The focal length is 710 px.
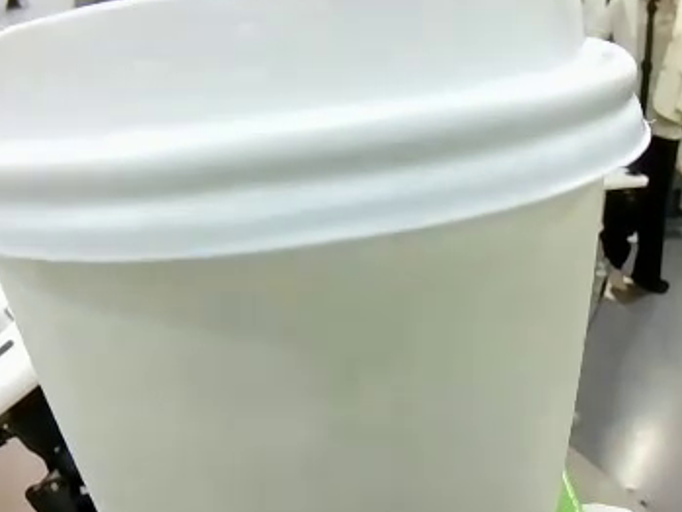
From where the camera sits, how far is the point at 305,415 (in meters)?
0.065

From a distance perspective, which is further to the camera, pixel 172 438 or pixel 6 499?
pixel 6 499

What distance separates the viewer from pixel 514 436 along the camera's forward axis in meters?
0.076

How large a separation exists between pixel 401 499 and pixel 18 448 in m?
0.830

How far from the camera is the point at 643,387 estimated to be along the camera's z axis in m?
2.651

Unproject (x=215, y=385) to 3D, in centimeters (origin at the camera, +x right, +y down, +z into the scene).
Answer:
(-1.1, 1.2, 6.4)

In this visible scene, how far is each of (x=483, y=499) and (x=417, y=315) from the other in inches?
1.11

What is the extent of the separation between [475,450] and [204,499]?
2.9 cm

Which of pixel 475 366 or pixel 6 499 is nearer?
pixel 475 366

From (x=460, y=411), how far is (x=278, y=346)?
21mm

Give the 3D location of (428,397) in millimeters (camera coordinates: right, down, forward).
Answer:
(8, 14, 67)

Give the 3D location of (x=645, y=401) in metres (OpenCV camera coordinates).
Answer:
(1.186, 0.558, 2.556)

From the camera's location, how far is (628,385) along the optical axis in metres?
2.667

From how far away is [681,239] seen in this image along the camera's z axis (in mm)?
4281

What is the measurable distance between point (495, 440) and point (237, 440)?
2.8 cm

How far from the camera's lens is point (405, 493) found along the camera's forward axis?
0.236 feet

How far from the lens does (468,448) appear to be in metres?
0.072

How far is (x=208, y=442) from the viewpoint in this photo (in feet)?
0.221

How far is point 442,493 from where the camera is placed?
7.4 centimetres
